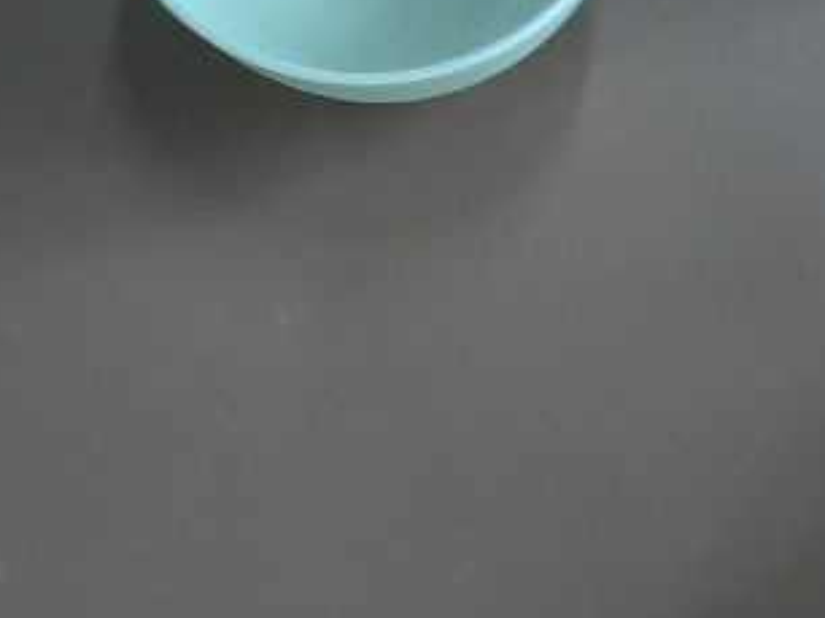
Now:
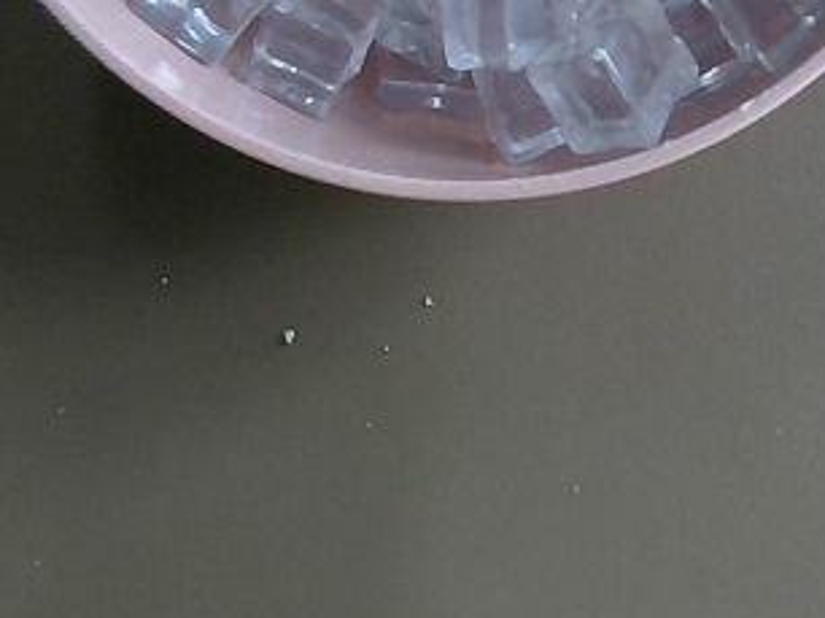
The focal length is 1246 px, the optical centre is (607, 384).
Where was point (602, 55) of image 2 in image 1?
out of view
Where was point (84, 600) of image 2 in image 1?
out of view
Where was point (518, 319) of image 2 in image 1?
out of view
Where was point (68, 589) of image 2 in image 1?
out of view
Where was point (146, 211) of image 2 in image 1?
out of view
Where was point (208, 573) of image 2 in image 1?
out of view
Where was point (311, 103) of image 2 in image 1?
out of view
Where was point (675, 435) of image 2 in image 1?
out of view
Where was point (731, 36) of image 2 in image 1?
out of view
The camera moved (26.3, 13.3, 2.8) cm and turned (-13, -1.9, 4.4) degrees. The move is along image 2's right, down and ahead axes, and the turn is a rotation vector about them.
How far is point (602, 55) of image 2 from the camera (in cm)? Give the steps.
Same point in image 1: out of view, so can't triangulate
Estimated depth ≈ 22.8 cm
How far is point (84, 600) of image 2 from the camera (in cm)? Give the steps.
Same point in image 1: out of view, so can't triangulate
Estimated depth ≈ 33.2 cm
